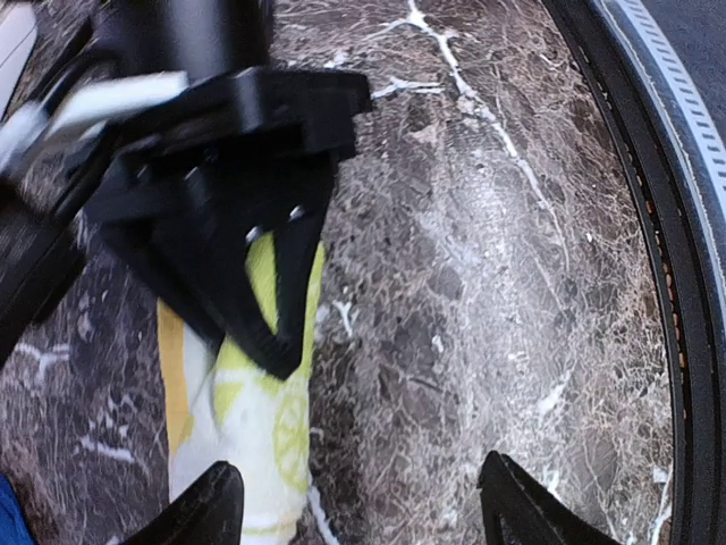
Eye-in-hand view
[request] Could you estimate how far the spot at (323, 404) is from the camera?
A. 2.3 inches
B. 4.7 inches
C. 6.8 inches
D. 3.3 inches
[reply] C
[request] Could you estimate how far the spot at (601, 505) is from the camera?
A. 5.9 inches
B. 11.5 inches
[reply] A
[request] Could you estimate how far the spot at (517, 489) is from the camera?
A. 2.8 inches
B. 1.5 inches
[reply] A
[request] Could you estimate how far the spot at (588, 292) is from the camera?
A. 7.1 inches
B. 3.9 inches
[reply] A
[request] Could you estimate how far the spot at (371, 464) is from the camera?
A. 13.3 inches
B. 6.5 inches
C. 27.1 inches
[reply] B
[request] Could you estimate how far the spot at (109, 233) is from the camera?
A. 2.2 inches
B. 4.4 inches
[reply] B
